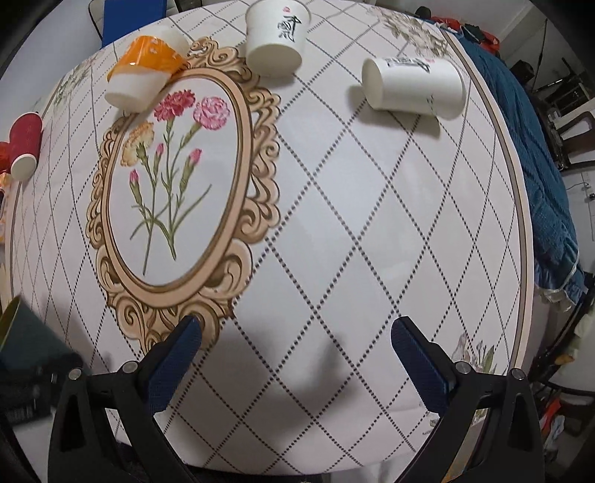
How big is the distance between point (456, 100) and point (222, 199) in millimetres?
228

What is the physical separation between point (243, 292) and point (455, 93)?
25.4 cm

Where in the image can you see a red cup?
(23, 146)

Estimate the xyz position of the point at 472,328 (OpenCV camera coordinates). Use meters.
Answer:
(0.183, 0.079, 0.174)

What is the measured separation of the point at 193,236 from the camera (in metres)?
0.17

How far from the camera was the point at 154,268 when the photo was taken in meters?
0.17

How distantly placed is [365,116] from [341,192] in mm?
85

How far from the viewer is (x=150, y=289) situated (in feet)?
0.55

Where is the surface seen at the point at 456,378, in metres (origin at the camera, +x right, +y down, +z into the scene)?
(0.056, 0.044, 0.056)

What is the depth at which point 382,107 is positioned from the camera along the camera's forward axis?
0.17 metres

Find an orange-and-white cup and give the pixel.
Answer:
(142, 80)

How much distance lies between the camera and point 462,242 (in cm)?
17.8

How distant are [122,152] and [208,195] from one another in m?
0.12

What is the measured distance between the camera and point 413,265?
0.574 feet

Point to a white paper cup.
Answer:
[276,35]

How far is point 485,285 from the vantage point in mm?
177

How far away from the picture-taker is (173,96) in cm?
17.7
